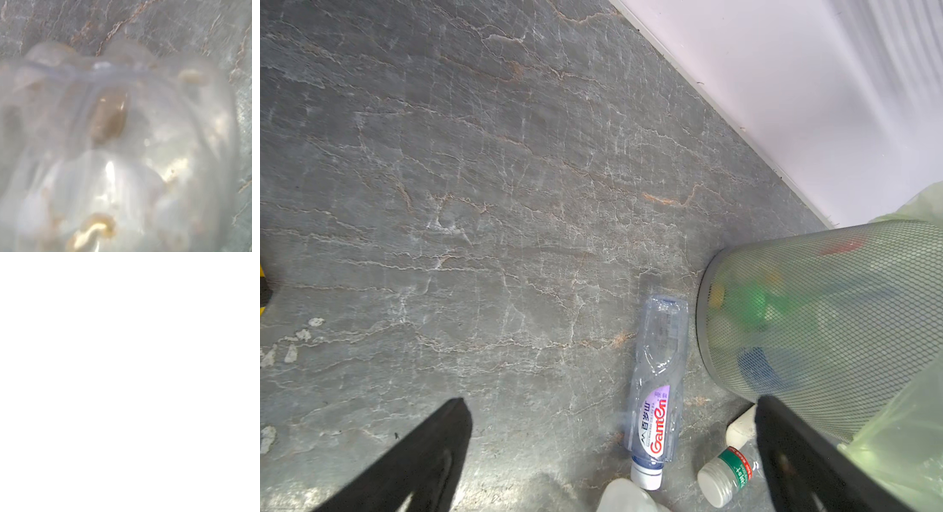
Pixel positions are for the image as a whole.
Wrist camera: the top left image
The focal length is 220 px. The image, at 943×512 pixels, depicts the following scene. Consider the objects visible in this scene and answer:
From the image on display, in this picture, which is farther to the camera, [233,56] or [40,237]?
[233,56]

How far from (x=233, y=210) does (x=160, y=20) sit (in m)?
0.133

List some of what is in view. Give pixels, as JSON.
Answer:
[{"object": "clear bottle", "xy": [97, 161]}]

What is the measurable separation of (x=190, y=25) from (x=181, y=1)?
16 millimetres

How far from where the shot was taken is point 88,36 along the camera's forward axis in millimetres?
147

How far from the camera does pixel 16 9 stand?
143 mm

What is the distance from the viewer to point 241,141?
0.164 meters

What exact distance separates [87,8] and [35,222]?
0.431 feet

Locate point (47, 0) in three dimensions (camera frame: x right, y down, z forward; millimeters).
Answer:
(-57, -85, 141)

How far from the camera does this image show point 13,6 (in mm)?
143

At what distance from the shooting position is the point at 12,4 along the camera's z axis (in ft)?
0.467

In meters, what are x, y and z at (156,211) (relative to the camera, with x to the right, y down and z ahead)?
(0.018, 0.049, 0.148)

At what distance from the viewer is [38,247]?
77 millimetres

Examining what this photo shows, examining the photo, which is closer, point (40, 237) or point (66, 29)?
point (40, 237)

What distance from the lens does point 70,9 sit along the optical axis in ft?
0.467

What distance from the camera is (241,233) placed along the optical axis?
0.183m
